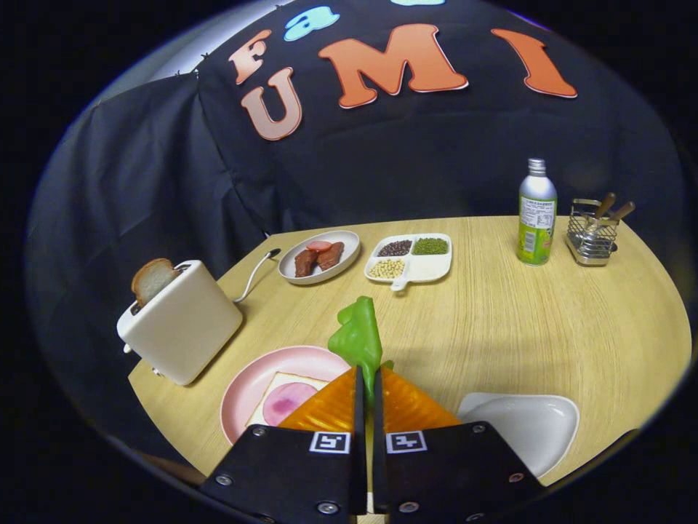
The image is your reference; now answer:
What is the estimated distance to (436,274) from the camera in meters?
0.37

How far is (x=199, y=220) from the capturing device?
3.211 ft

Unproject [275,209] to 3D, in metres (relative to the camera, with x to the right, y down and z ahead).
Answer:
(-0.358, -0.291, 1.088)

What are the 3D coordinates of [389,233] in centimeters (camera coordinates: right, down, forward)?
(9.9, -8.2, 57.9)

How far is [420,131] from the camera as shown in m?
0.53

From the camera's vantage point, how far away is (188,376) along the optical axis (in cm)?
29.4

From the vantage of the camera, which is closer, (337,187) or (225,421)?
(225,421)

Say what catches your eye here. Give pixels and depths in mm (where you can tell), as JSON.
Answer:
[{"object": "white toaster", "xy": [179, 332], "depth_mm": 300}, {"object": "pink plate", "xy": [246, 393], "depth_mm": 251}, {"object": "leafy greens", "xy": [358, 336]}, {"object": "green bottle", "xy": [537, 215], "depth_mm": 255}, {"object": "white tray", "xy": [529, 424]}, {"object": "wire holder", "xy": [592, 233]}]

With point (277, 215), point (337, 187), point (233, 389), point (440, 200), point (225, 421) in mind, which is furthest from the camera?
point (277, 215)

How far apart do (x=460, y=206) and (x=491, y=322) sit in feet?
1.50

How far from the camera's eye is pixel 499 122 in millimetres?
400

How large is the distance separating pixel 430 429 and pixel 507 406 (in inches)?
6.87

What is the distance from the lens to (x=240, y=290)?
0.57m

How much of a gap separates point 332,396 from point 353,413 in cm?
1.9

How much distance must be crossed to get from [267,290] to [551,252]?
593mm

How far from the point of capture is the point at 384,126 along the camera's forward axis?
57.1cm

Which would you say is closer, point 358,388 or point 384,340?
point 358,388

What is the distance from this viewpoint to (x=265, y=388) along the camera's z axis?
25.9 cm
